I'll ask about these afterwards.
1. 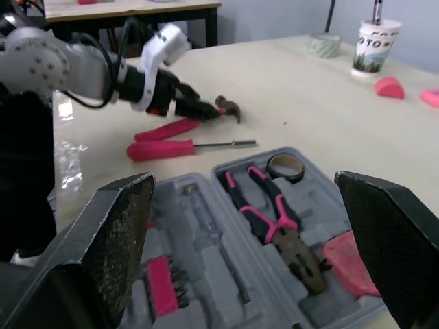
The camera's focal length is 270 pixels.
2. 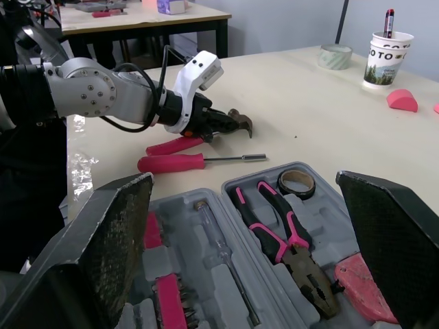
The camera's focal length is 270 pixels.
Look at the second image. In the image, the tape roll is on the right.
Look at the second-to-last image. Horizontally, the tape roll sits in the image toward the right.
